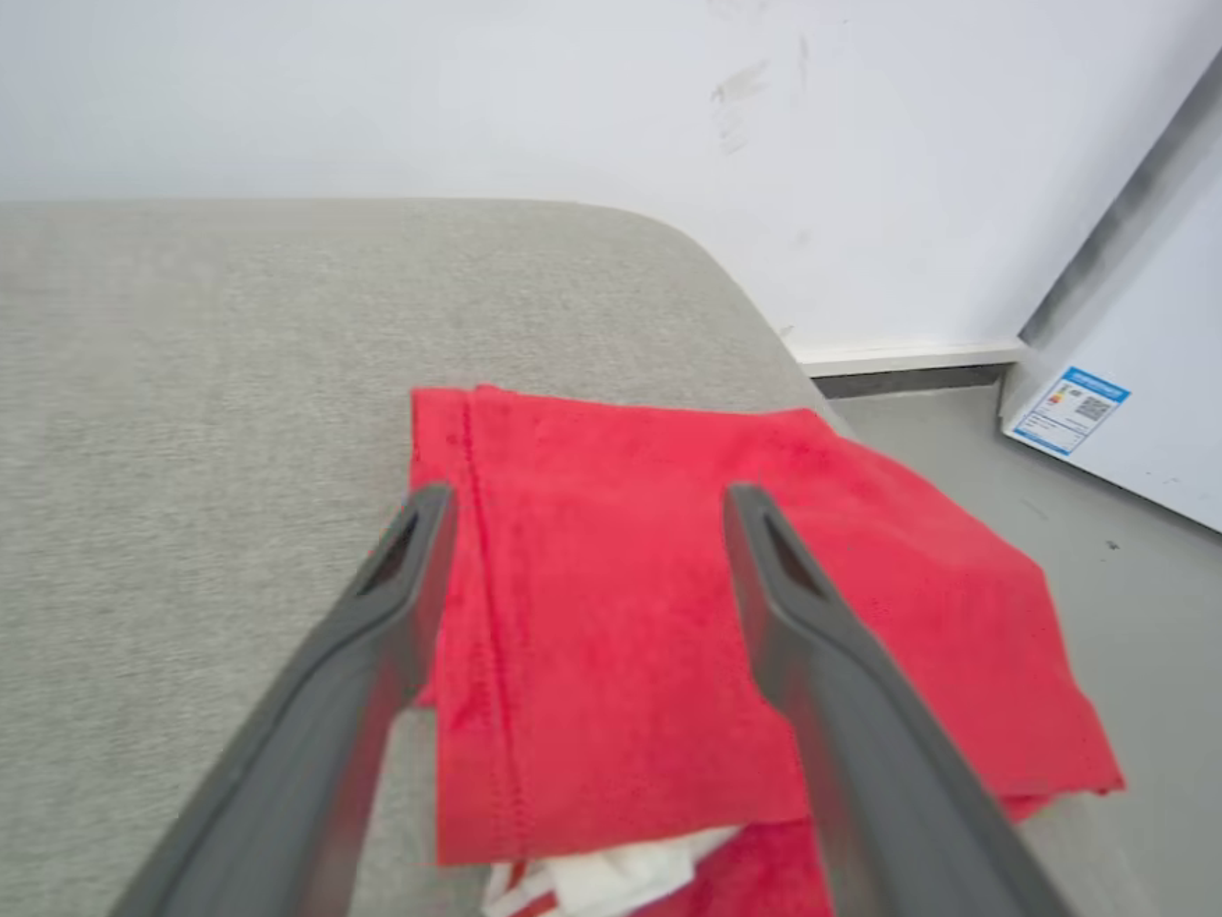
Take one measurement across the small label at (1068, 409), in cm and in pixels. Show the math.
True size ≈ 11.0 cm
Endpoints: (1032, 445), (1101, 378)
Size in the image = sqrt((1101 - 1032)^2 + (445 - 378)^2) = 96 px
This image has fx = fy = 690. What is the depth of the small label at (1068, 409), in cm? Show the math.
Distance from the camera = focal length * true size / size in the image = 690 * 11.0 / 96 = 79.1 cm
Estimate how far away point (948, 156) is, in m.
0.65
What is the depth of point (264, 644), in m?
0.19
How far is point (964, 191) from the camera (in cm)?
68.9
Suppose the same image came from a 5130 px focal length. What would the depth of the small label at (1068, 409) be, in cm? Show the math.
Distance from the camera = focal length * true size / size in the image = 5130 * 11.0 / 96 = 587.8 cm
